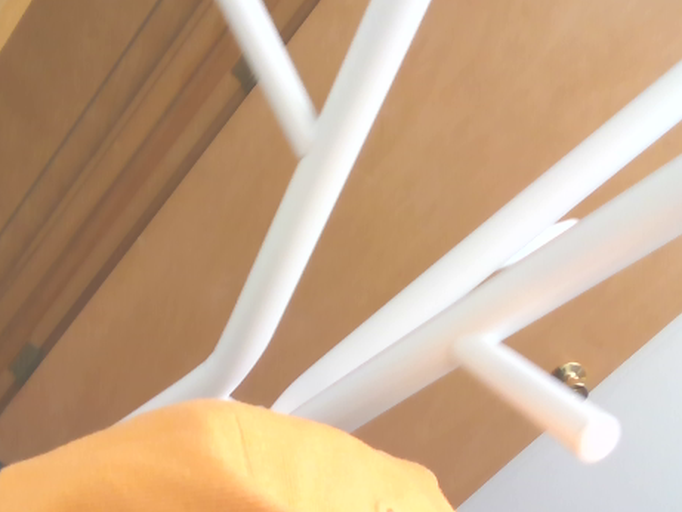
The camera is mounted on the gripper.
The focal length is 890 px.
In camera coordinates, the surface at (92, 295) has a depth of 1.708 meters.
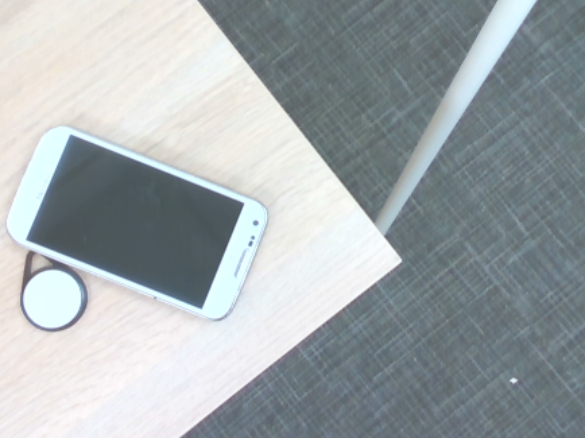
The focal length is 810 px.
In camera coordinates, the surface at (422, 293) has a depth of 1.240 meters.
